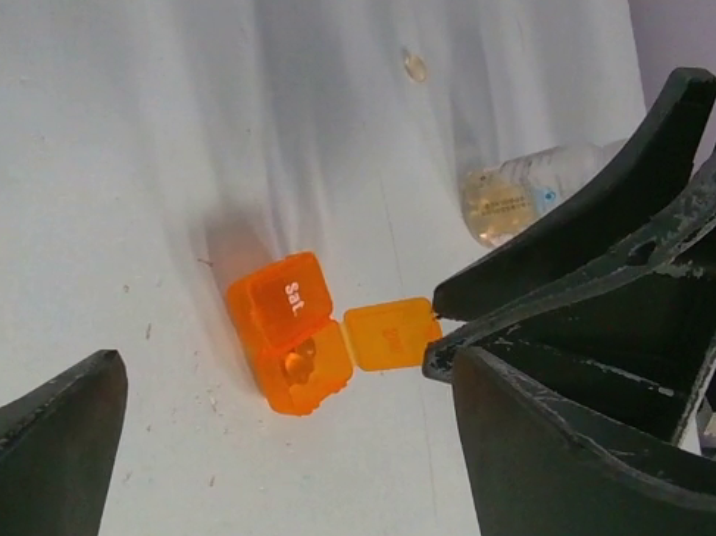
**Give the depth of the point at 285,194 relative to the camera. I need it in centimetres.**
The point at 285,194 sits about 28.1 centimetres away.

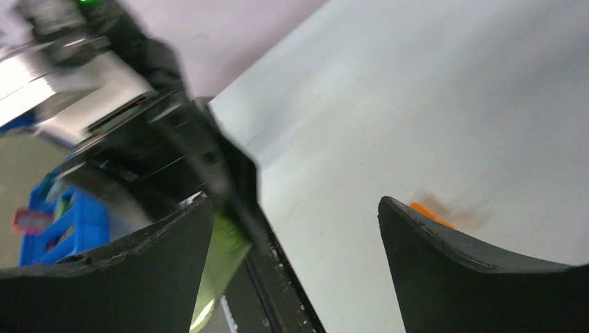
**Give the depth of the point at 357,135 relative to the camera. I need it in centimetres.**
The point at 357,135 sits about 54.3 centimetres away.

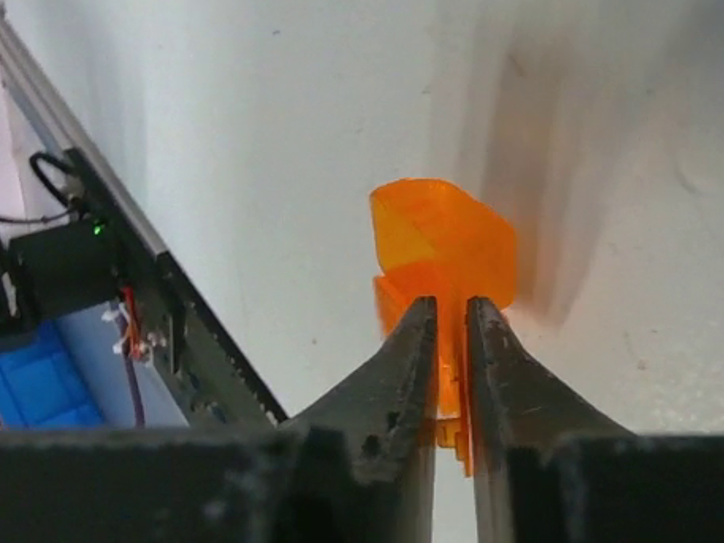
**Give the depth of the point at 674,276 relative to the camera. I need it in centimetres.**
The point at 674,276 sits about 15.3 centimetres away.

